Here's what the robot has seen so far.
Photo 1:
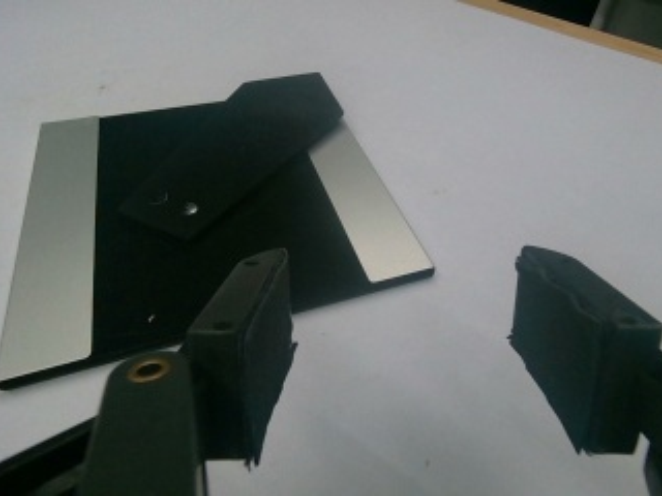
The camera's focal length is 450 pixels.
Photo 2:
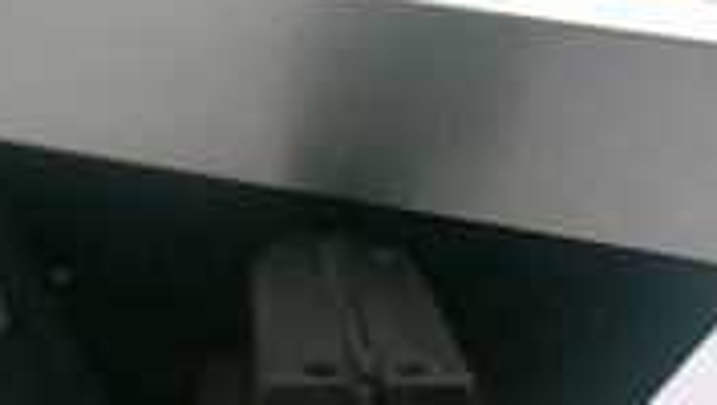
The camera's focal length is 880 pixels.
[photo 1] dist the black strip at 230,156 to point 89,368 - 12 cm
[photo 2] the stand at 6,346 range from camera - 12 cm
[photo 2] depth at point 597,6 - 9 cm
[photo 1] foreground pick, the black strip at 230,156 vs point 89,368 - point 89,368
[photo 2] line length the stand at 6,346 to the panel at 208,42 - 6 cm
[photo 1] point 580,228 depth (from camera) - 21 cm
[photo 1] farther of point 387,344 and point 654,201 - point 654,201
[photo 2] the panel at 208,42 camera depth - 10 cm
